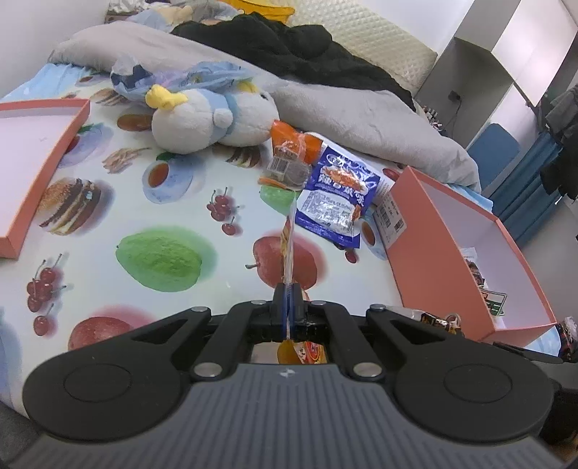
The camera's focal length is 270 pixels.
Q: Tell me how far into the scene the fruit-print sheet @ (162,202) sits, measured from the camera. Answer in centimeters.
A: 31.0 cm
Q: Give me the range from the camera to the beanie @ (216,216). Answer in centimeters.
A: This photo doesn't show any beanie.
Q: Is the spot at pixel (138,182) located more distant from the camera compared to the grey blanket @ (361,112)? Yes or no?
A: no
